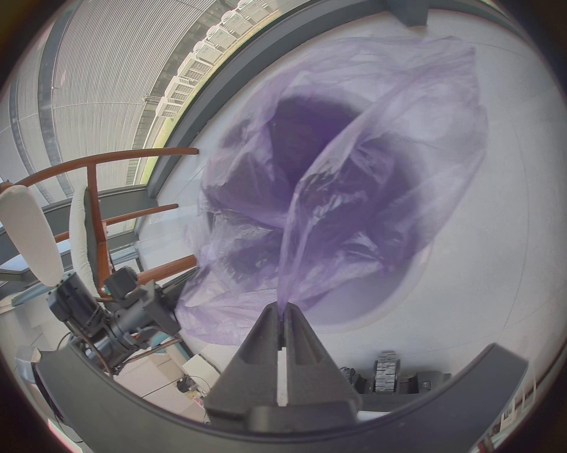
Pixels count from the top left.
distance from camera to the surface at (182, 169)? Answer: 60.5 centimetres
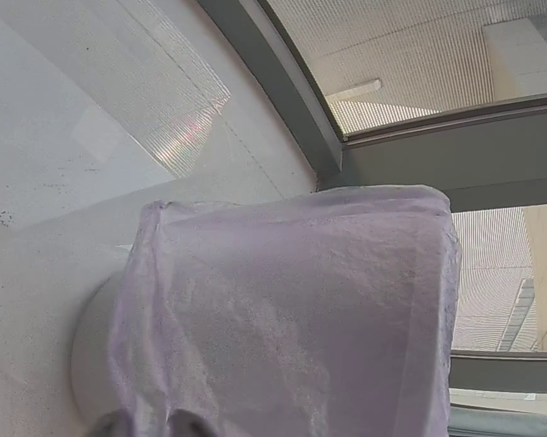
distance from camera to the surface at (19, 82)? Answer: 19.8 centimetres
